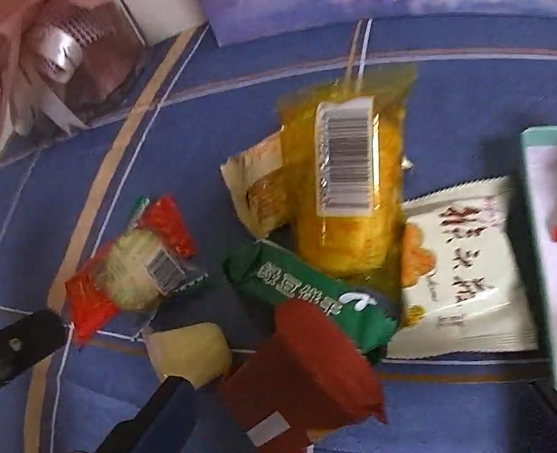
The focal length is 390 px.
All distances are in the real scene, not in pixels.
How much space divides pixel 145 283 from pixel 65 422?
0.430 ft

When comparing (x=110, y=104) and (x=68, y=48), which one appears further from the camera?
(x=110, y=104)

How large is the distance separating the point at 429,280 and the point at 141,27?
48.9cm

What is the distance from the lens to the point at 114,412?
212mm

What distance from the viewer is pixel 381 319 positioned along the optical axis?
0.14 meters

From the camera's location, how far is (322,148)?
0.536 feet

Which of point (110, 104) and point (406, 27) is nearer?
point (406, 27)

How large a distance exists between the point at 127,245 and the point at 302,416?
0.522 feet

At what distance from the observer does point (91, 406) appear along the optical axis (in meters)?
0.22

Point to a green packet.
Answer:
(315, 296)

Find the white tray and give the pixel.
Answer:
(540, 223)

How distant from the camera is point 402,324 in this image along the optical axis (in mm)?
159

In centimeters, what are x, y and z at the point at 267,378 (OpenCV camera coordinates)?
(-0.5, 5.5, 13.4)

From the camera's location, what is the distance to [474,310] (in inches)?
5.87

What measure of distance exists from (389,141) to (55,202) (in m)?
0.35

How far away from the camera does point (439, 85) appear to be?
0.794 feet

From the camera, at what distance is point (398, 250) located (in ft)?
0.57

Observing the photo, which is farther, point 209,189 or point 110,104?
point 110,104

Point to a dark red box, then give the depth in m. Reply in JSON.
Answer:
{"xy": [307, 389], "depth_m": 0.122}

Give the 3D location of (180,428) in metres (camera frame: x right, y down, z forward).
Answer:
(-0.029, 0.053, 0.092)

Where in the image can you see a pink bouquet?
[27, 12]
